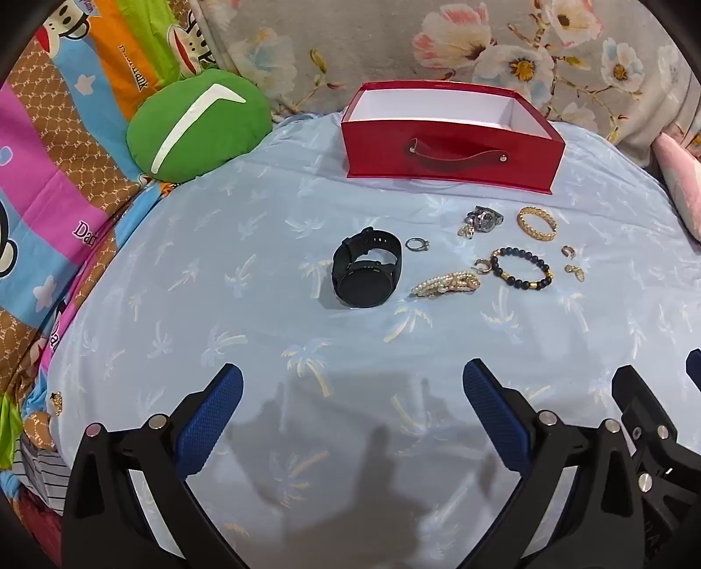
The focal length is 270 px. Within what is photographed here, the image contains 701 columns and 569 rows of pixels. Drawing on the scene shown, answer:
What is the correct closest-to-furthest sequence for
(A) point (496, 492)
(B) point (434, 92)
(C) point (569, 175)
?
(A) point (496, 492) < (C) point (569, 175) < (B) point (434, 92)

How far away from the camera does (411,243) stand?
27.8cm

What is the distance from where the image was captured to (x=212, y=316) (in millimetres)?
249

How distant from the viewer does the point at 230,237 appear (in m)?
0.330

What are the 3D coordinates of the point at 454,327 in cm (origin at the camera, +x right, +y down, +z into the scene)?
(8.7, 3.6, 21.0)

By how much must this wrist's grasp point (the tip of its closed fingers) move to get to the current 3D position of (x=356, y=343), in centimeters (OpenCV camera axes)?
(0.5, 1.3, 8.3)

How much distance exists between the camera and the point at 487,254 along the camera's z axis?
255 millimetres

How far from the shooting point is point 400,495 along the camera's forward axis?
0.136 m

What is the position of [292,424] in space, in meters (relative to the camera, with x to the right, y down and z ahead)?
(-0.042, 0.103, 0.176)

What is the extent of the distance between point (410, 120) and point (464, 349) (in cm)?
28.0

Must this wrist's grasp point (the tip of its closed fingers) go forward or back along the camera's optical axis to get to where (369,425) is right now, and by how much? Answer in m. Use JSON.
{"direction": "forward", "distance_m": 0.040}

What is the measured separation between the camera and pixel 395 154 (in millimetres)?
343

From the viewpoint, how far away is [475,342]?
0.652ft

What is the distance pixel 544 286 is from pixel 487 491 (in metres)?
0.196

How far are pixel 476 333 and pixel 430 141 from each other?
0.838ft

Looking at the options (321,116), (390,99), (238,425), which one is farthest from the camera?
(321,116)

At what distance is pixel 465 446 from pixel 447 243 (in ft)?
0.655

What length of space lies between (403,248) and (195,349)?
9.20 inches

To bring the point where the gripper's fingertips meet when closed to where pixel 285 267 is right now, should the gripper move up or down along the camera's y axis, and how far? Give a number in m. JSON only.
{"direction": "up", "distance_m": 0.053}

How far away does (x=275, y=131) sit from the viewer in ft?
1.857

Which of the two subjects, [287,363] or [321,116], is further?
[321,116]

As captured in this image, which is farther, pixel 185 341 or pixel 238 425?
pixel 185 341

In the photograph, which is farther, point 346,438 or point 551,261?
point 551,261

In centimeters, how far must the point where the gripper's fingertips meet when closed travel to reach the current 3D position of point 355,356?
7.9

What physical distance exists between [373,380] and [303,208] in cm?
24.3

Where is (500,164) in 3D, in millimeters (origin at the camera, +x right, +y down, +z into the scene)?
(212, -169, 311)

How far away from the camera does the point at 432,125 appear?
0.293 metres
